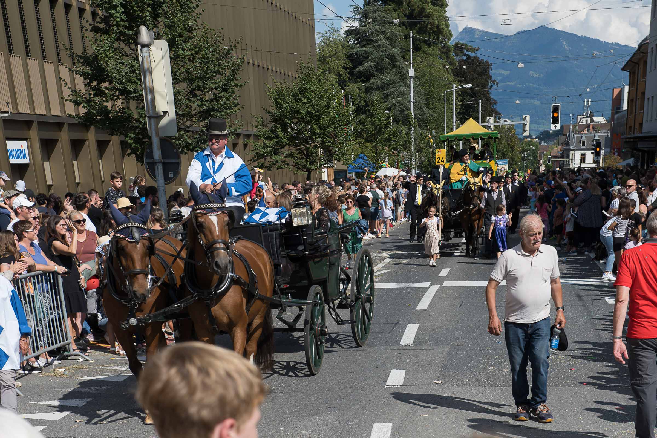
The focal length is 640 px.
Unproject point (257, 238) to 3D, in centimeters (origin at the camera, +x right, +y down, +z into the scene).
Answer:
(-79, 22, 718)

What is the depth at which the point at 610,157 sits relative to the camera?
56.9 metres

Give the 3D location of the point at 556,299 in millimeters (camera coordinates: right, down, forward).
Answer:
(2046, 725, 5773)

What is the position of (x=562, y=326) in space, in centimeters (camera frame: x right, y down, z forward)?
(209, 96, 577)

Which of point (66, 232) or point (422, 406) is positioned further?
point (66, 232)

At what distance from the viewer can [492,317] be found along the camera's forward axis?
5.79m

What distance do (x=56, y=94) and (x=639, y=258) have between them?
758 inches

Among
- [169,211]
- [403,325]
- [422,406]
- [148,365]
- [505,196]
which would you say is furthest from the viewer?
[505,196]

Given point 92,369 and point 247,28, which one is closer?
point 92,369

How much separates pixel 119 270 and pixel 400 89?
50169mm

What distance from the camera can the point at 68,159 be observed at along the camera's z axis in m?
20.7

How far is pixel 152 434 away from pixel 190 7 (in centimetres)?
1245

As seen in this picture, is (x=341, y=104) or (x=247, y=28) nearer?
(x=341, y=104)

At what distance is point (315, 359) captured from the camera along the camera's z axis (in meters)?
7.32

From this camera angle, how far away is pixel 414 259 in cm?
1698

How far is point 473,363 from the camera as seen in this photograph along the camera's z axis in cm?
756

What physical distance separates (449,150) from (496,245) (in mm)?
8201

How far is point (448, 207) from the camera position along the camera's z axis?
17984 mm

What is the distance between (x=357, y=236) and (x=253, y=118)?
25.9 meters

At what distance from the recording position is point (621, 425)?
5574 mm

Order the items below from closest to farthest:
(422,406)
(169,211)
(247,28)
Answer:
(422,406) → (169,211) → (247,28)

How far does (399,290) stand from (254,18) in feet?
97.4

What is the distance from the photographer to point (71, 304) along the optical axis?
890 cm
